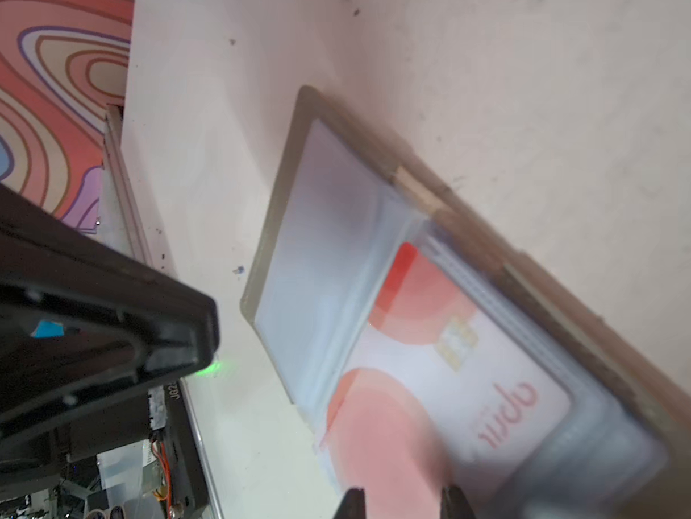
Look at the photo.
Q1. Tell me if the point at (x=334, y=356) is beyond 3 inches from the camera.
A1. Yep

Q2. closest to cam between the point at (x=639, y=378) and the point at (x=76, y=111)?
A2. The point at (x=639, y=378)

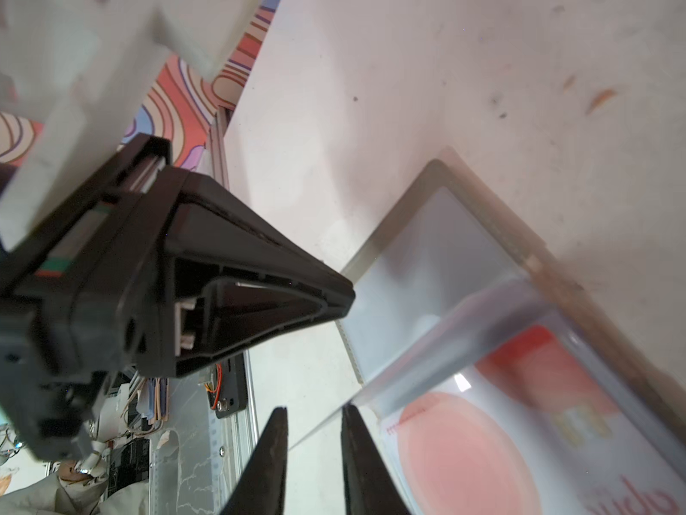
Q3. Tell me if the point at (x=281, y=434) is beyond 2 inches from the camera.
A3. Yep

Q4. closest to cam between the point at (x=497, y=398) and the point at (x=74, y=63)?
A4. The point at (x=74, y=63)

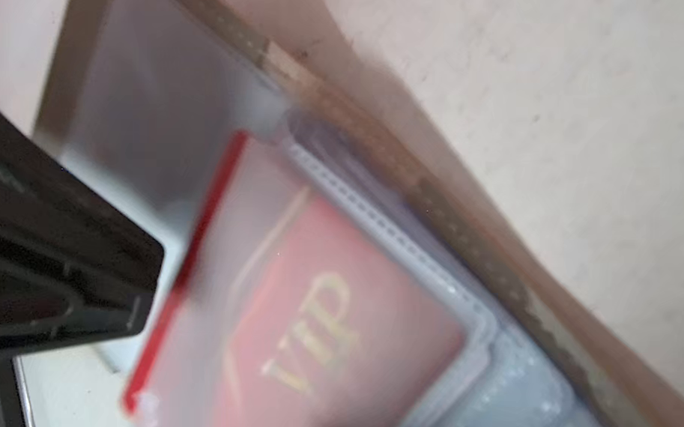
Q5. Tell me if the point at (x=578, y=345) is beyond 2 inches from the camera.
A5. Yep

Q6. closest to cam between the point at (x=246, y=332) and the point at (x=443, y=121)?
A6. The point at (x=443, y=121)

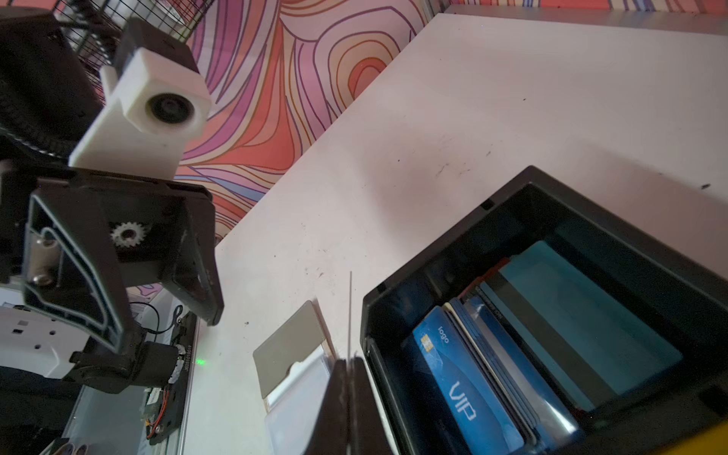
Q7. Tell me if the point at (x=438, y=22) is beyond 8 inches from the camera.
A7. Yep

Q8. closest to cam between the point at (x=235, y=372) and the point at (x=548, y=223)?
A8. The point at (x=548, y=223)

